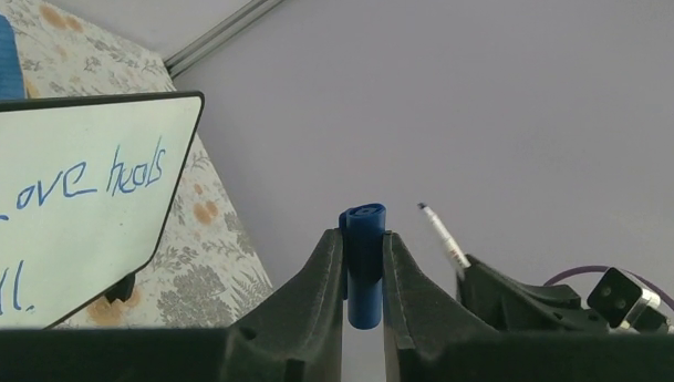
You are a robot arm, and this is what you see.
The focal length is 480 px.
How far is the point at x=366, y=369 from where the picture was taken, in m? 0.881 m
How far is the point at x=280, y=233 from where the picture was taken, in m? 0.926 m
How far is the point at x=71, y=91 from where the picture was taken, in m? 0.656 m
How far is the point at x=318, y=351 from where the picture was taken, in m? 0.066 m
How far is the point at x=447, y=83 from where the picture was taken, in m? 0.849 m
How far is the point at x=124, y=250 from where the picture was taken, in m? 0.485 m
